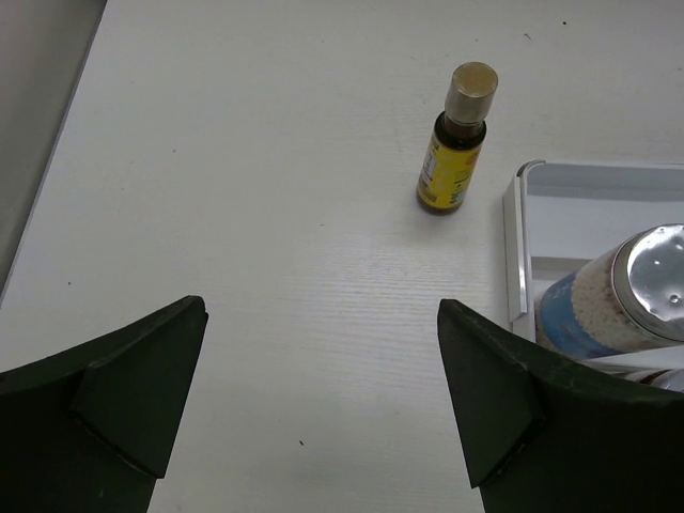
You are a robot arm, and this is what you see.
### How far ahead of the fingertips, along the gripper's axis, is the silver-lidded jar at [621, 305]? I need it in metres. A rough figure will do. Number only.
0.03

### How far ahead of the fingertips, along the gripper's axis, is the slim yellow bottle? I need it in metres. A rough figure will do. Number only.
0.17

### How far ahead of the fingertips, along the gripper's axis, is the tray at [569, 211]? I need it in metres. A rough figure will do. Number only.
0.19

